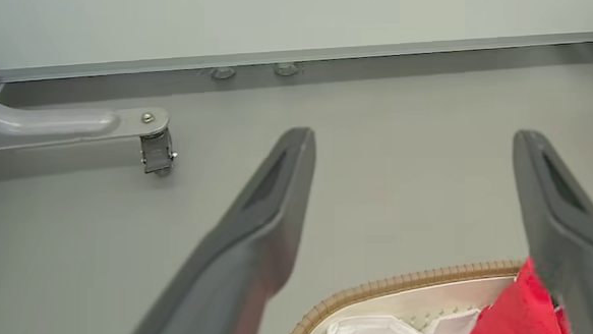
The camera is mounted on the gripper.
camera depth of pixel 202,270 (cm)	7.9
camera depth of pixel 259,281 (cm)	8.3
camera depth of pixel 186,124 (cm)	73.6
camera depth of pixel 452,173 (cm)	63.5
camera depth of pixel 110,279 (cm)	58.8
